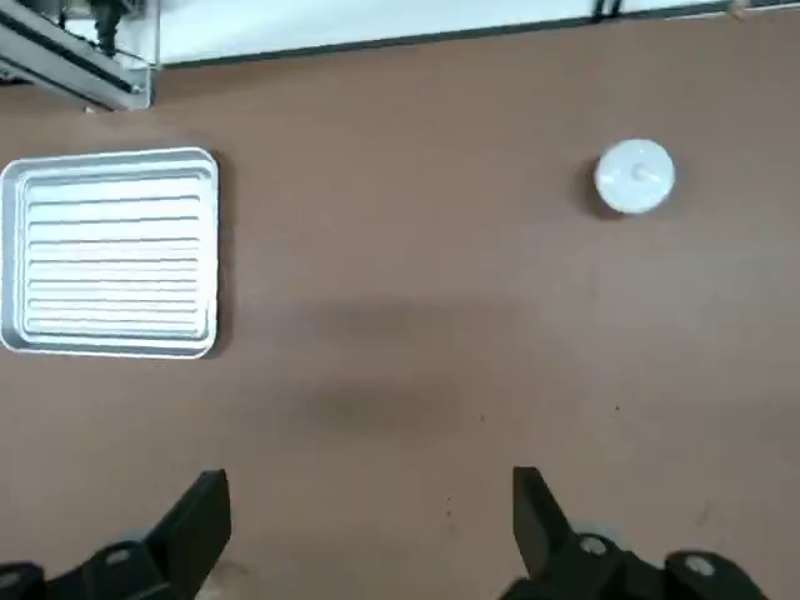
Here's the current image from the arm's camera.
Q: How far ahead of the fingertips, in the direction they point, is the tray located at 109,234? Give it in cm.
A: roughly 33.5 centimeters
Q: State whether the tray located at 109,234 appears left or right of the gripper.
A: left
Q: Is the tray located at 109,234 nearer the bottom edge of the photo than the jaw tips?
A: no
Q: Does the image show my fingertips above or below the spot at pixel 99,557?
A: above
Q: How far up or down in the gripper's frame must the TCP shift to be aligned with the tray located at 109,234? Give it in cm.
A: up: 8.4 centimeters
